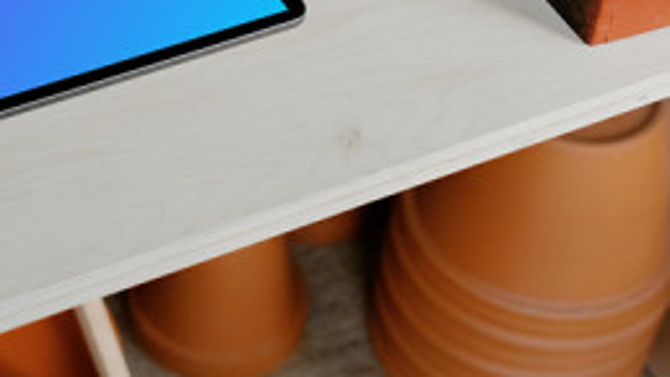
1. Length of the terracotta pot at (502, 326)? Round it.
Roughly 0.2 metres
